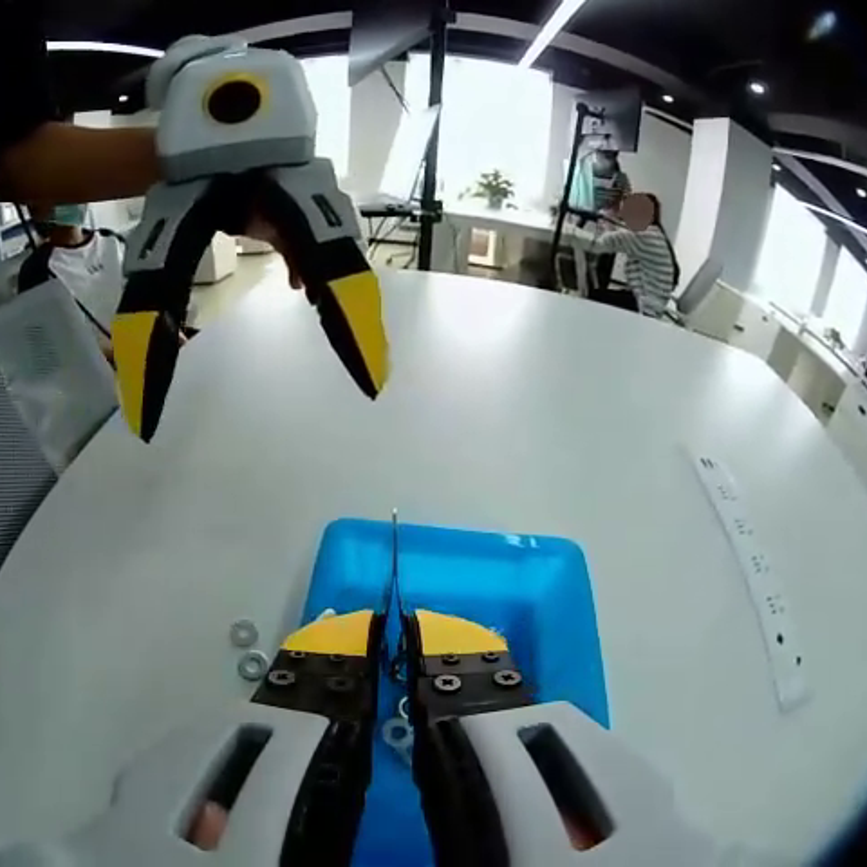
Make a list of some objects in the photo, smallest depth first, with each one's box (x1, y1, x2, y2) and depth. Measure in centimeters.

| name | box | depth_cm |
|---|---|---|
| metal washer | [381, 717, 414, 751] | 13.4 |
| metal washer | [237, 650, 269, 681] | 15.6 |
| metal washer | [229, 620, 258, 648] | 16.9 |
| blue plastic tray | [303, 518, 609, 867] | 18.1 |
| gray mesh chair | [674, 256, 722, 322] | 140.1 |
| green potted plant | [473, 170, 515, 210] | 244.0 |

